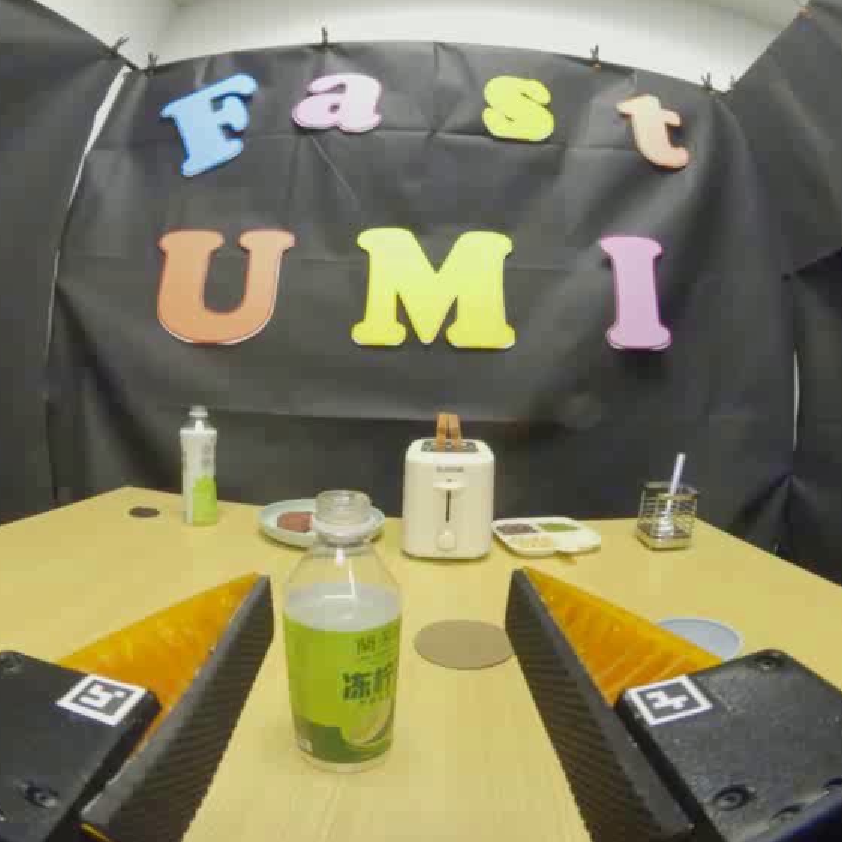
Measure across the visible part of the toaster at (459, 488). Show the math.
Real size ~ 12.1 cm
Endpoints: (402, 488), (495, 488)
Size in the image = 495 - 402 = 93 px
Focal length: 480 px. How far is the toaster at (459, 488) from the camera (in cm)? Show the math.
Distance from the camera = focal length * real size / size in the image = 480 * 12.1 / 93 = 62.5 cm
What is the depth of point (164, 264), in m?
0.939
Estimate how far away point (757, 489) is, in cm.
88.2
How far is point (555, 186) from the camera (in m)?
0.968
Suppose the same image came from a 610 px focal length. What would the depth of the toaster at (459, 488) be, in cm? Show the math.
Distance from the camera = focal length * real size / size in the image = 610 * 12.1 / 93 = 79.4 cm
